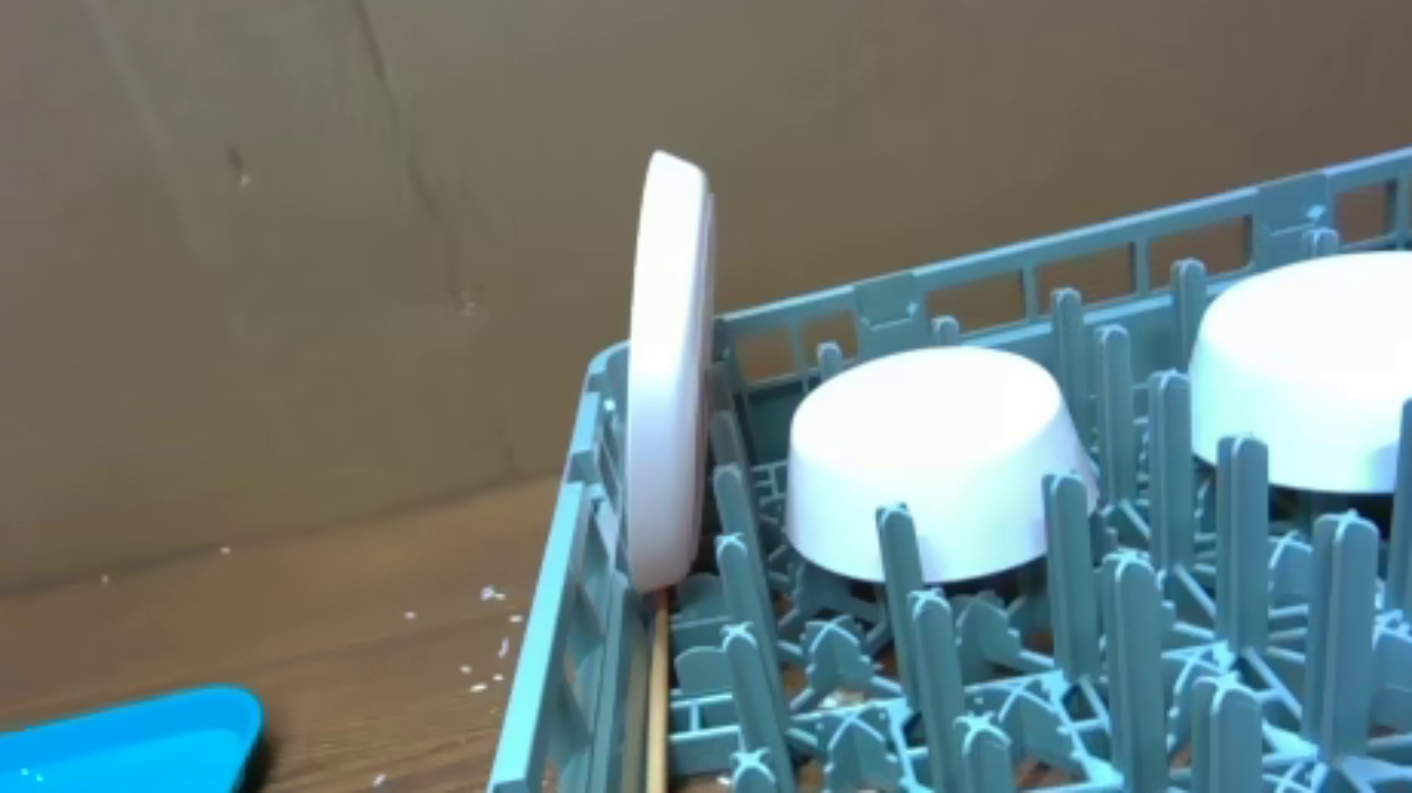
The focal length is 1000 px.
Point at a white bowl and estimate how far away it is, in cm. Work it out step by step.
Pixel: (935, 433)
Opposite edges: (788, 463), (1088, 463)
Size in the image = 1088 - 788 = 300 px
Actual size ≈ 10.4 cm
Depth = focal length × actual size / size in the image = 1000 × 10.4 / 300 = 34.7 cm
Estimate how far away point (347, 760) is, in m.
0.431
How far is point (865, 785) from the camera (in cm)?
32.5
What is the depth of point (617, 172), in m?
0.554
